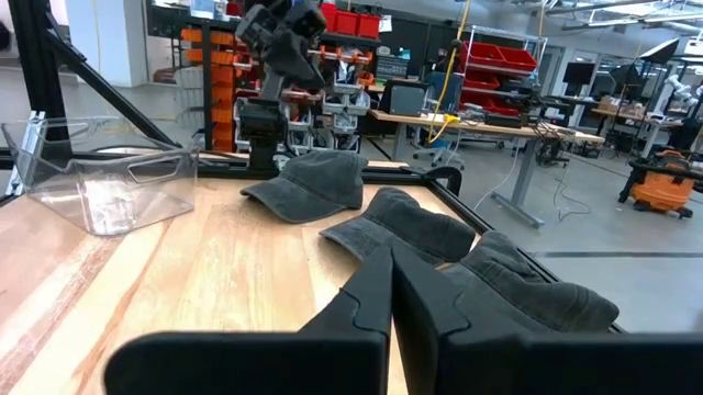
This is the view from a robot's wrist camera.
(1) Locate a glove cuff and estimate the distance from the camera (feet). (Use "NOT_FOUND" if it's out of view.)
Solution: NOT_FOUND
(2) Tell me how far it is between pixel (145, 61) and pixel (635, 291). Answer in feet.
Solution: 18.5
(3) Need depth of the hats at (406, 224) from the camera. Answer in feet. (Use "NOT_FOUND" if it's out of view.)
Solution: 1.7
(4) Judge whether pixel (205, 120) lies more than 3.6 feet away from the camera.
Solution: yes
